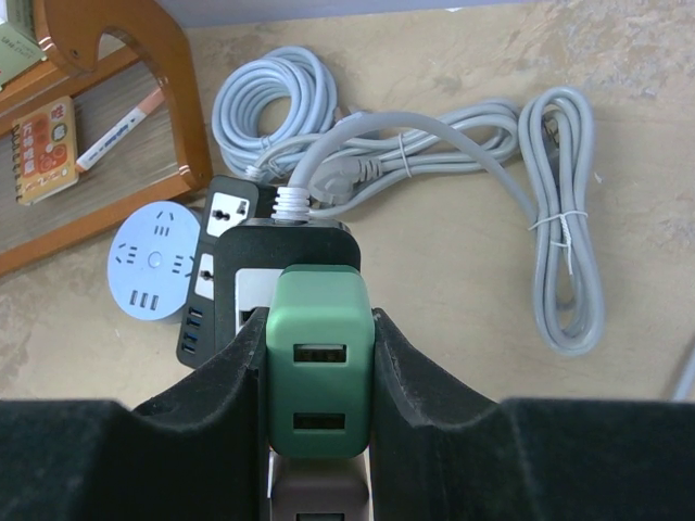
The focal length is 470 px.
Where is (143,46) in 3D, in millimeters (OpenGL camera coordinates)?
(-174, 183, -395)

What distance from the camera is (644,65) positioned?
34.5cm

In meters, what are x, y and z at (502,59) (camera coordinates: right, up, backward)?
(0.122, 0.159, -0.378)

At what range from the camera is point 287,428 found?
11.3 cm

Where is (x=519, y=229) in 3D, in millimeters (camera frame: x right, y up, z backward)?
(125, 22, -349)

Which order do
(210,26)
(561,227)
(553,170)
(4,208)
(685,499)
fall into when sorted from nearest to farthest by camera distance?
1. (685,499)
2. (561,227)
3. (553,170)
4. (210,26)
5. (4,208)

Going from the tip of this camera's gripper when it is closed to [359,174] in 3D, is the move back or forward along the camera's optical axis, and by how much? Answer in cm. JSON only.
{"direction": "forward", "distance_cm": 20.6}

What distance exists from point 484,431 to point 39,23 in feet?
1.213

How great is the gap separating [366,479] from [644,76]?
35.8 centimetres

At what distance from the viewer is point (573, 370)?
321mm

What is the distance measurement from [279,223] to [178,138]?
30.7 cm

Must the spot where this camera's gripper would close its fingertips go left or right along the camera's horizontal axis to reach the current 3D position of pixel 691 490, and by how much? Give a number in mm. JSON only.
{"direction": "right", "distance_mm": 31}

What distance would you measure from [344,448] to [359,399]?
0.014 m

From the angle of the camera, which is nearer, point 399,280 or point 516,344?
point 516,344

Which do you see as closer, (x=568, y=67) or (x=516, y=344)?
(x=516, y=344)

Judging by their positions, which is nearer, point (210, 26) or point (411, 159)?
point (411, 159)

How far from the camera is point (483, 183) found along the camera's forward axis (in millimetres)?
364

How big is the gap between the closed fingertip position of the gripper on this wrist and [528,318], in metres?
0.231

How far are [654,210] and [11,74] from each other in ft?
1.463

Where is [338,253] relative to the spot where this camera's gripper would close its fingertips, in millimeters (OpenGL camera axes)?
(5, 20, -3)

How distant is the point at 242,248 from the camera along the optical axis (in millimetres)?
151

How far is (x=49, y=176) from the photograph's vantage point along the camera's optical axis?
474 millimetres

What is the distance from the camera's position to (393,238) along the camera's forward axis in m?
0.378

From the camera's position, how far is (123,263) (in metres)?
0.422

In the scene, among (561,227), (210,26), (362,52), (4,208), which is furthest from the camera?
(4,208)

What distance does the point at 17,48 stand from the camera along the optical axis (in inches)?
11.69

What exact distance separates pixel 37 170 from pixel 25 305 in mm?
145
